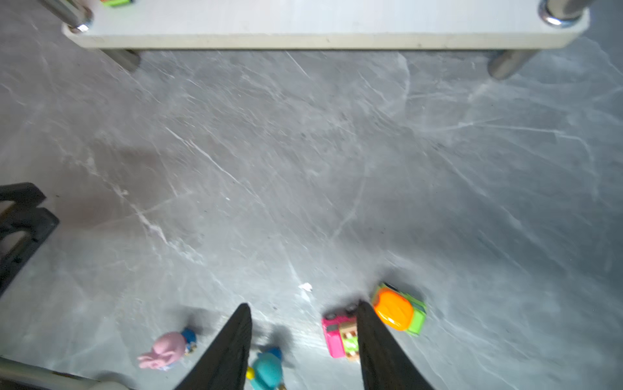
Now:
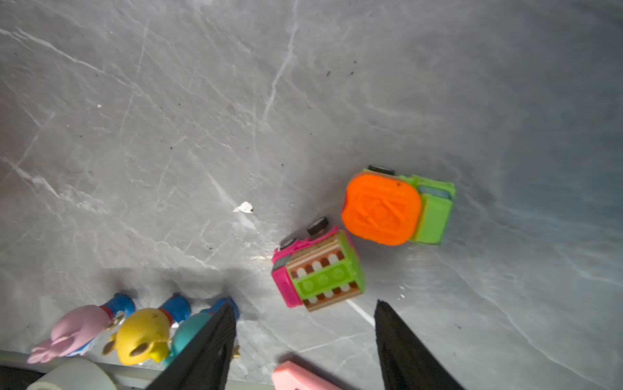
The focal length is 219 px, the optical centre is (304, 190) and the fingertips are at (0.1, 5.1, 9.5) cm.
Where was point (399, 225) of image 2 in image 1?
[402, 321]
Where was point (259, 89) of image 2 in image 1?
[332, 224]
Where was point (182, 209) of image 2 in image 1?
[262, 277]
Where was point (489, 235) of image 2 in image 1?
[441, 336]
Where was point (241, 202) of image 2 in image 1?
[304, 282]
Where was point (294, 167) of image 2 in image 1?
[342, 271]
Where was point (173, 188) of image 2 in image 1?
[261, 262]
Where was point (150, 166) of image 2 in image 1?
[249, 243]
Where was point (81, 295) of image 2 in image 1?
[148, 322]
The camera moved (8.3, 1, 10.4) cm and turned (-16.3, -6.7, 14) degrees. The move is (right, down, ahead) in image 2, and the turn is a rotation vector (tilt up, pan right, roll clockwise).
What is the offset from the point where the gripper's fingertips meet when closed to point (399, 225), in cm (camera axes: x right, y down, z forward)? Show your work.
In image 1: (402, 321)
Lens distortion: small
Corrected for the turn = (402, 321) rotated by (16.3, 6.7, -14) degrees = (443, 225)
Parallax in x = 443 - 399 = 44 px
Pixels from centre = 443 - 304 = 139 px
Depth = (focal length * move right - pixels from centre * move ahead) / parallax = (219 * 8.3 - 139 * 10.4) / 44 = (1817.7 - 1445.6) / 44 = 372.1 / 44 = 8.5 cm
Right of the camera = (x - centre x) * depth / focal length = (399 - 304) * 8.5 / 219 = 3.7 cm
Down from the camera = (y - centre y) * depth / focal length = (225 - 190) * 8.5 / 219 = 1.4 cm
From the fingertips = (right, down, depth) - fingertips = (3.7, 1.4, 8.5) - (0.1, 5.1, 9.5) = (3.6, -3.7, -1.0) cm
Between the fingers? no
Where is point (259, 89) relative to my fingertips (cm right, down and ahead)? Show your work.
In image 1: (332, 224)
Lens distortion: small
Corrected for the turn = (332, 224) rotated by (16.3, 6.7, -14) degrees = (358, 151)
Parallax in x = 358 - 259 = 99 px
Pixels from centre = 358 - 304 = 54 px
Depth = (focal length * move right - pixels from centre * move ahead) / parallax = (219 * 8.3 - 54 * 10.4) / 99 = (1817.7 - 561.6) / 99 = 1256.1 / 99 = 12.7 cm
Right of the camera ≈ -2.6 cm
Down from the camera ≈ -5.4 cm
From the fingertips = (right, down, depth) - fingertips = (-2.6, -5.4, 12.7) - (0.1, 5.1, 9.5) = (-2.7, -10.5, 3.2) cm
Between the fingers? no
